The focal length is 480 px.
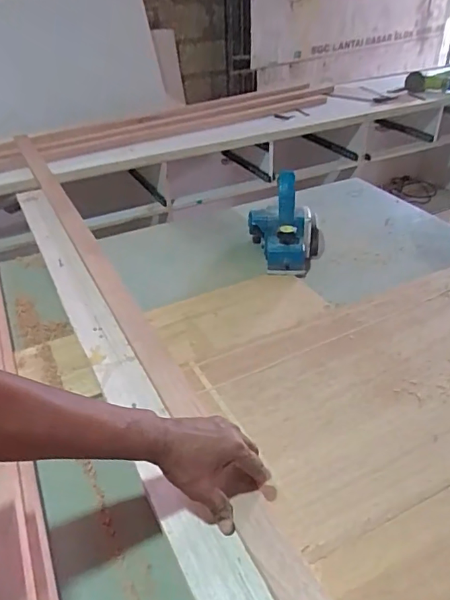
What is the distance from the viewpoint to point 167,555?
0.522 meters

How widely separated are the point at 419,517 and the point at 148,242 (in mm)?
829

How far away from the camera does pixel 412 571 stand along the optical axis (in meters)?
0.487

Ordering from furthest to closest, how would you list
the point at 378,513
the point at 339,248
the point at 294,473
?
the point at 339,248 → the point at 294,473 → the point at 378,513

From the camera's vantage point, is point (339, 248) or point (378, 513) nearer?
point (378, 513)

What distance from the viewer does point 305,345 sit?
804mm

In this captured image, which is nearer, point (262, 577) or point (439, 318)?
point (262, 577)

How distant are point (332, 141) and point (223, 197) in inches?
30.15

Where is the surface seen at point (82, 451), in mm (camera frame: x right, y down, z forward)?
(-134, 144, 449)

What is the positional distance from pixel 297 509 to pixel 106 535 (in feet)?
0.747

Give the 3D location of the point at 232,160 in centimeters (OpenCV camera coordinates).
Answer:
(4.3, -69.7, 248.9)

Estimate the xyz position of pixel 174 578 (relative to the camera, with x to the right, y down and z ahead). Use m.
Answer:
(-0.055, 0.304, 0.503)

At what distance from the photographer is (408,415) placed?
2.192ft

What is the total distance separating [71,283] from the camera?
3.234 feet

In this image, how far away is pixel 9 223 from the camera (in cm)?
220.1

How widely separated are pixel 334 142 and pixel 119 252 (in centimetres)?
187.8

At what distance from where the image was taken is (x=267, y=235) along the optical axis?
104.3cm

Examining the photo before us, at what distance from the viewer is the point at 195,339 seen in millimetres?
832

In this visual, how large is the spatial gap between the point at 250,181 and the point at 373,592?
210.7 cm

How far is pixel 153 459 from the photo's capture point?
0.486m

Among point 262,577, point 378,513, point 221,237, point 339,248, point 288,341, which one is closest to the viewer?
point 262,577

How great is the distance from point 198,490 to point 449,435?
14.48 inches

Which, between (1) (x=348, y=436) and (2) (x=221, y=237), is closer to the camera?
(1) (x=348, y=436)
